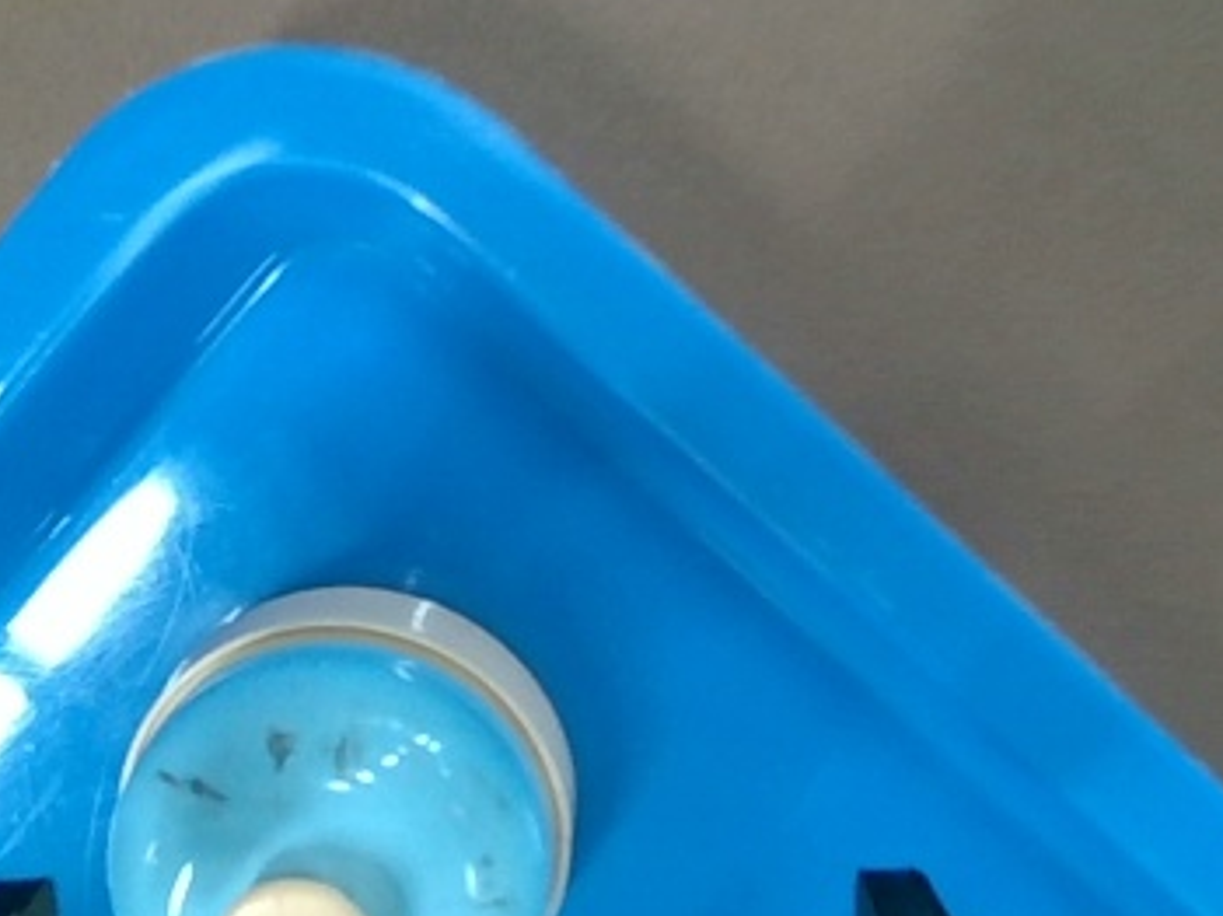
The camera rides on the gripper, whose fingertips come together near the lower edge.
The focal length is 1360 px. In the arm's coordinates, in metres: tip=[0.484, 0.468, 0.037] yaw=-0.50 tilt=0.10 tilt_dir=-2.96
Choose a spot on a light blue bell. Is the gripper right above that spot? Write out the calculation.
Light blue bell: at (340, 865)
Spot straight below the gripper: (457, 896)
Error right in the image: about -0.014 m
Error up in the image: about 0.005 m
Image right, in the arm's axes = (cos(yaw), sin(yaw)) = (cos(-0.50), sin(-0.50)) = (0.878, -0.479)
Image up, in the arm's axes = (-sin(yaw), cos(yaw)) = (0.479, 0.878)
Move = error right * image right + error up * image up = -0.014 * (0.878, -0.479) + 0.005 * (0.479, 0.878) = (-0.010, 0.011) m
New position = tip + move = (0.484, 0.468) + (-0.010, 0.011) = (0.474, 0.479) m
Distance to move = sqrt((-0.010)^2 + 0.011^2) = 0.015 m
Lined up (within 0.02 m)? 0.015 < 0.02, so yes
